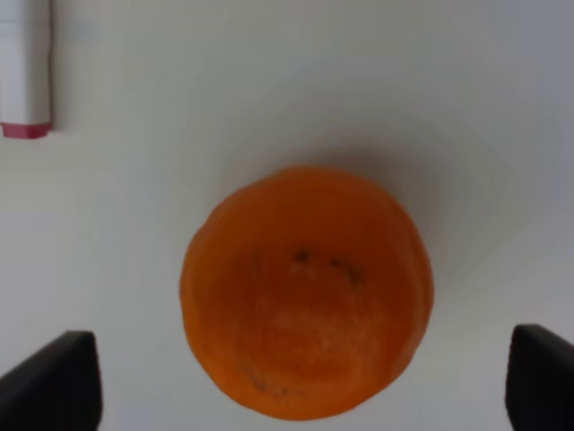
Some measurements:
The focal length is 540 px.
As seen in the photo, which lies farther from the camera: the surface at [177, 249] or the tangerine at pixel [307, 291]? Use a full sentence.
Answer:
As for the surface at [177, 249] and the tangerine at pixel [307, 291], the farther away is the surface at [177, 249].
